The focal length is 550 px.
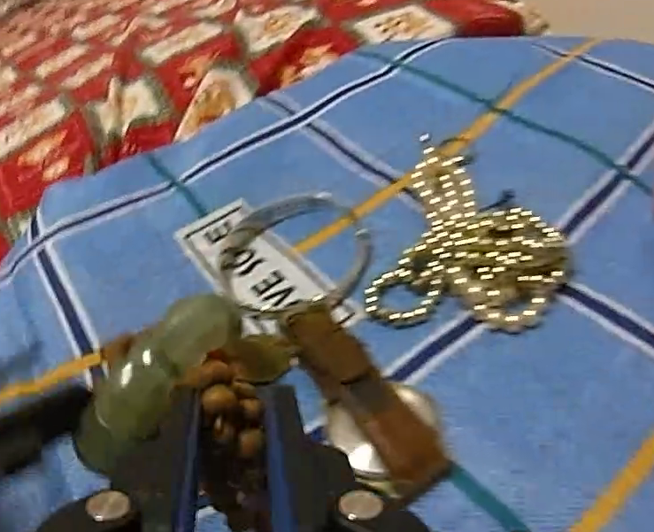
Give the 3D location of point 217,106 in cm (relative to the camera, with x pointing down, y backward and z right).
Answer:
(-11.3, -36.7, -7.5)

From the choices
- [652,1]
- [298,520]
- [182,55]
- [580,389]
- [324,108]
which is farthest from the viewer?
[652,1]

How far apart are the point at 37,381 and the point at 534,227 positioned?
0.669ft

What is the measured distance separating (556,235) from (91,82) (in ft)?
1.47

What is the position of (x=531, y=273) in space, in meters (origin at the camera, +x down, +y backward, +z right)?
(0.003, -0.187, 0.074)

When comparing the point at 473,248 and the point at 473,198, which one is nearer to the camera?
the point at 473,248

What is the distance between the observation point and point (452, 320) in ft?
0.63

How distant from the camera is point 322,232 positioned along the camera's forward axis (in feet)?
0.79

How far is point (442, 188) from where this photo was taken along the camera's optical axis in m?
0.24

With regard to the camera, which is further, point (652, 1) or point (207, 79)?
point (652, 1)

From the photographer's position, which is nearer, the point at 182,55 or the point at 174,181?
the point at 174,181

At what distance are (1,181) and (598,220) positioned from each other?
0.39 m

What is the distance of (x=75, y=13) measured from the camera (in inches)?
37.97

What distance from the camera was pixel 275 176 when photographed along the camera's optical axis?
0.27 m

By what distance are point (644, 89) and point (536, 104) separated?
0.231ft

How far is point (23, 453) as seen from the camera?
0.12 metres

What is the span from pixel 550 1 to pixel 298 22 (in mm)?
1094

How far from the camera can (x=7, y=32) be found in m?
1.12

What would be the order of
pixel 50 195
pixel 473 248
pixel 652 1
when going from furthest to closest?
pixel 652 1
pixel 50 195
pixel 473 248

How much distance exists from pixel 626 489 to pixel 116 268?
0.22 meters

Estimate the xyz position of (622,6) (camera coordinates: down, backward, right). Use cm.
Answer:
(-61.4, -107.7, 75.3)

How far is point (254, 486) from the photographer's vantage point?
0.400ft

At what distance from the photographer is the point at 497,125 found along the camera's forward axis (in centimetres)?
26.7
